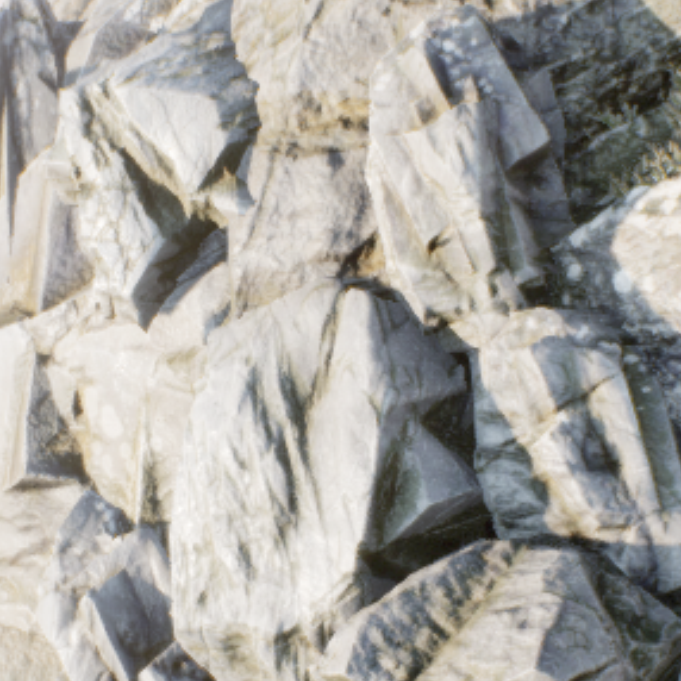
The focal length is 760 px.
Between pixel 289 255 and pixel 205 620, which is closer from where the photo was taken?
pixel 205 620

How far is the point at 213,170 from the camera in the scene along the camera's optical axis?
14.5 m

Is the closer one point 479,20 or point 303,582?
point 303,582

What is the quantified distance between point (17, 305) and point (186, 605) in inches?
416

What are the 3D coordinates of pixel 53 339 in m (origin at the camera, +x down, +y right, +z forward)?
(0.01, -6.64, 17.06)

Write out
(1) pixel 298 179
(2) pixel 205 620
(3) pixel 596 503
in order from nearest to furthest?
(3) pixel 596 503 → (2) pixel 205 620 → (1) pixel 298 179

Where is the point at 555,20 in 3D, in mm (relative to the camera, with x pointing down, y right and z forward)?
(-4235, 2829, 11913)

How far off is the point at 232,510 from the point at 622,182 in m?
6.90

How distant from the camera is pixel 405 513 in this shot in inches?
394

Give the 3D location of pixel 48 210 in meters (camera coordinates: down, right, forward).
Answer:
(-3.04, -7.10, 18.38)

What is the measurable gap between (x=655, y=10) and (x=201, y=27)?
9.54m

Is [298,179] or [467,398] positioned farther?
[298,179]

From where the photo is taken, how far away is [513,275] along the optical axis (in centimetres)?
1068

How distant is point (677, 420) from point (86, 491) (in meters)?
11.0

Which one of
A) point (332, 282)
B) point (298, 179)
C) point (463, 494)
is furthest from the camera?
point (298, 179)

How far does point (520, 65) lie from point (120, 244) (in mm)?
7815

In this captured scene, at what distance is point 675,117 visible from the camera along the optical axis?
417 inches

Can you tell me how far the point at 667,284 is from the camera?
10137mm

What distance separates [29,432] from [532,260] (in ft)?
38.4

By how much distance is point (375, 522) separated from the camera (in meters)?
9.97

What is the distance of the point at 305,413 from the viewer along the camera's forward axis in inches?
466

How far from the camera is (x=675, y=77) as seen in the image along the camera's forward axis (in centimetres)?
1080

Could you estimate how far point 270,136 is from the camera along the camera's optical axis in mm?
14284
